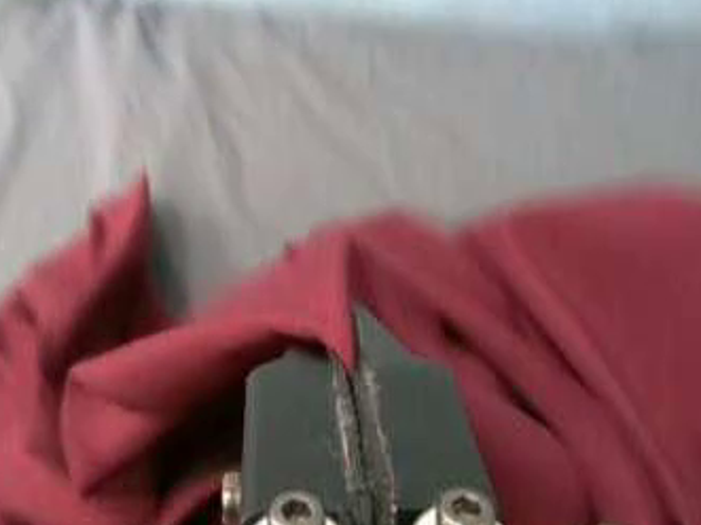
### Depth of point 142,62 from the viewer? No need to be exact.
roughly 488 mm

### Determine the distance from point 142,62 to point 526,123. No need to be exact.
roughly 265 mm

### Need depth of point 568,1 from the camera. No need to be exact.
roughly 467 mm

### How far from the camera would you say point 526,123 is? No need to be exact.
roughly 396 mm

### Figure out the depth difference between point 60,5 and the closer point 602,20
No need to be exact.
roughly 93 mm

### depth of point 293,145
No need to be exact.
roughly 413 mm

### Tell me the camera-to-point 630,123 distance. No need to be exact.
roughly 380 mm

